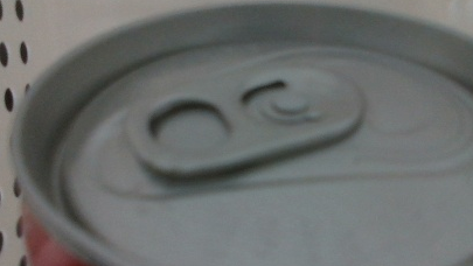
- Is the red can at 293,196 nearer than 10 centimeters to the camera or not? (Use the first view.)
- No.
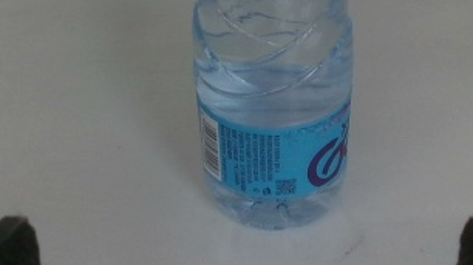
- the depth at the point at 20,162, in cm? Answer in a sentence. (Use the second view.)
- That's 35.0 centimeters.
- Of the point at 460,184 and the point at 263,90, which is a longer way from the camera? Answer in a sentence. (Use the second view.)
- That's the point at 460,184.
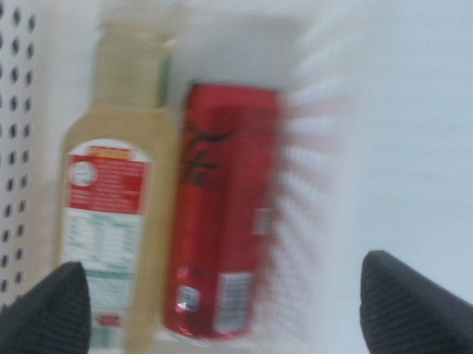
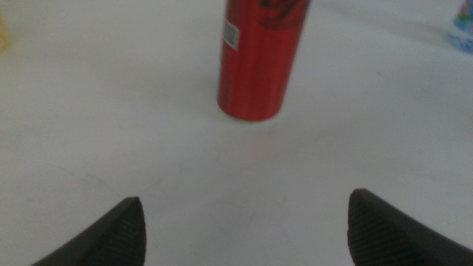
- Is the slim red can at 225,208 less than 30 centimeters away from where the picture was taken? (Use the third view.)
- Yes.
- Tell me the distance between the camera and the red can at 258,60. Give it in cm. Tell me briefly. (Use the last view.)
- Somewhere near 23.3 centimeters.
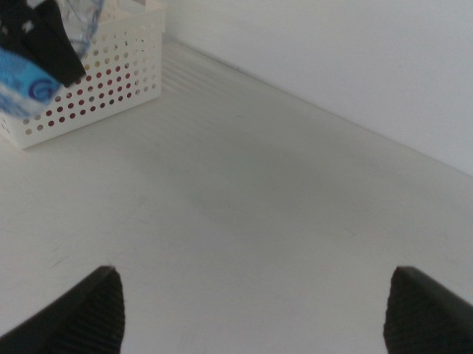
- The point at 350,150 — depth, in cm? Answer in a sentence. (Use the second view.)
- The depth is 35.2 centimeters.
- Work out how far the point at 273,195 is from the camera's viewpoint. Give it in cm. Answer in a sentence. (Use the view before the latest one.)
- That's 23.3 centimeters.
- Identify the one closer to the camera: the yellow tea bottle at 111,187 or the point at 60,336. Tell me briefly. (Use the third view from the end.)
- Going with the point at 60,336.
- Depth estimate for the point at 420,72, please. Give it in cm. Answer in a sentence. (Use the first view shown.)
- It's roughly 21.8 centimeters from the lens.
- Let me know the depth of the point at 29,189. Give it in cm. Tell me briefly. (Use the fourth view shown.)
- Maybe 21.7 centimeters.
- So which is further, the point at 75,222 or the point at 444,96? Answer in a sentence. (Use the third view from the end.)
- The point at 444,96 lies farther out.
